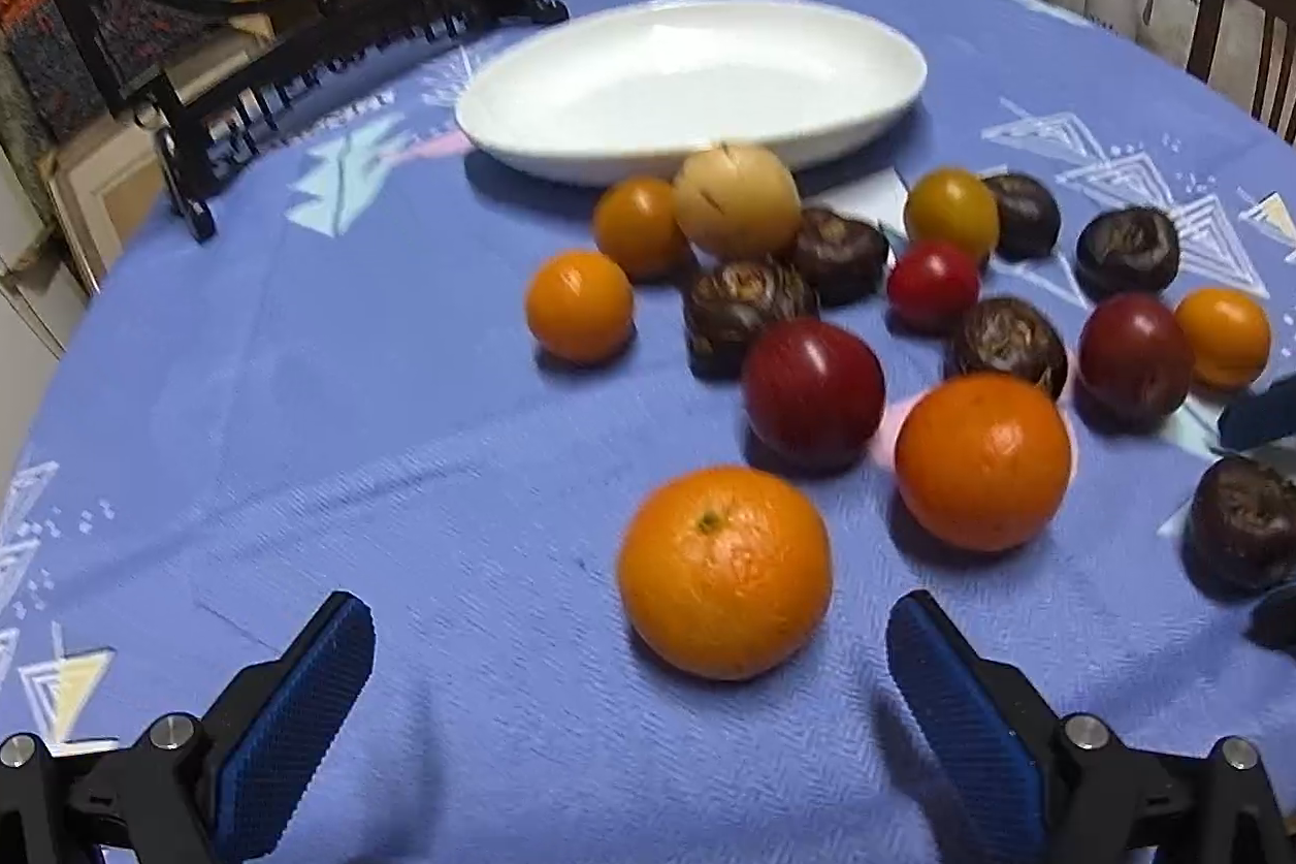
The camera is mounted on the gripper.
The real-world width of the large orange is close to 0.04 m.
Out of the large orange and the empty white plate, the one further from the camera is the empty white plate.
